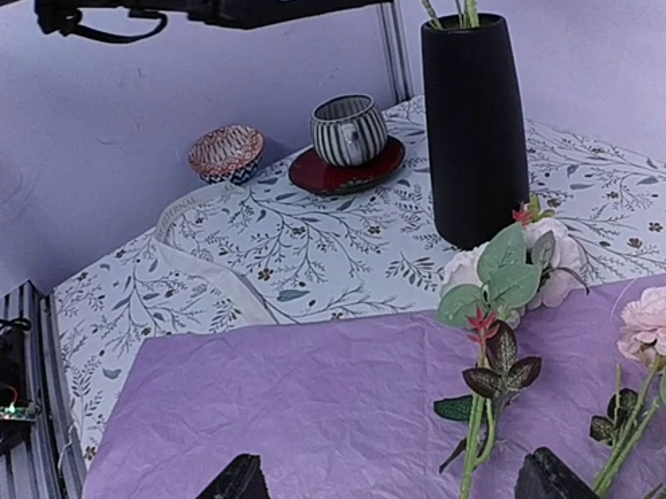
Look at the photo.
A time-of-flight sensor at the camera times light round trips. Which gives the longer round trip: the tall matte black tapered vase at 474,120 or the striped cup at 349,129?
The striped cup
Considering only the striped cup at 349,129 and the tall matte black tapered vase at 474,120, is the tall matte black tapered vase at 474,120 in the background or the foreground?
The foreground
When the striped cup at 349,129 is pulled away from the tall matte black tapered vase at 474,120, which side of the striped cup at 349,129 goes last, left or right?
Right
